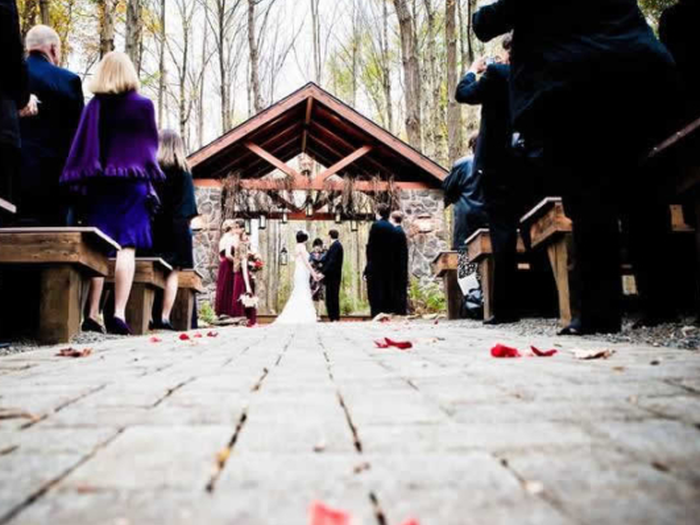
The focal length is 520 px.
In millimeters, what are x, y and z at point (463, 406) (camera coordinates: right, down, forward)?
(286, 368, 1326)

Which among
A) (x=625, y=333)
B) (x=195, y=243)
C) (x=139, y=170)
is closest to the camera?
(x=625, y=333)

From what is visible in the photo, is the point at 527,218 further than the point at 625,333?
Yes

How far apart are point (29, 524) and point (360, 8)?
1052 inches

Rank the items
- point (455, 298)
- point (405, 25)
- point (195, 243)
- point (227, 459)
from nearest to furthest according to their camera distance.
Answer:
point (227, 459)
point (455, 298)
point (195, 243)
point (405, 25)

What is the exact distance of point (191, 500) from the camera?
714 mm

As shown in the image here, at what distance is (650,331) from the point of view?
3108 millimetres

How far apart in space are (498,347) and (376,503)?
1.67 m

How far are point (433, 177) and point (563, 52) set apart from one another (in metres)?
10.8

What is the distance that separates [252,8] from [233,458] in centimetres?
2411

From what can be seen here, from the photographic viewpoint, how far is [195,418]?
1.17m

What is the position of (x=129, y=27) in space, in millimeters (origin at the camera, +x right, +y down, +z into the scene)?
(-4383, -4672, 10093)

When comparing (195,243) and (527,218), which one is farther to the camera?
(195,243)

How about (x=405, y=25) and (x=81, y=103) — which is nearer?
(x=81, y=103)

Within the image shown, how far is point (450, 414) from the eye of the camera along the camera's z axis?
4.07ft

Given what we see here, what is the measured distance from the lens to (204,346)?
10.7ft

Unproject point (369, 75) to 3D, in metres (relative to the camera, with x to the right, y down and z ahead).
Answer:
(0.88, -8.81, 24.96)

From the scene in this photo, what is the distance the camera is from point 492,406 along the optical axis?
4.34 feet

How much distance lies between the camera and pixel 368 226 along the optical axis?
16.0 m

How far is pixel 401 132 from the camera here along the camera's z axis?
1073 inches

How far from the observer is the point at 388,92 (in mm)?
23485

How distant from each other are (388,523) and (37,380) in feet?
5.06

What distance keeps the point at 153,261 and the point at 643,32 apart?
4.22m
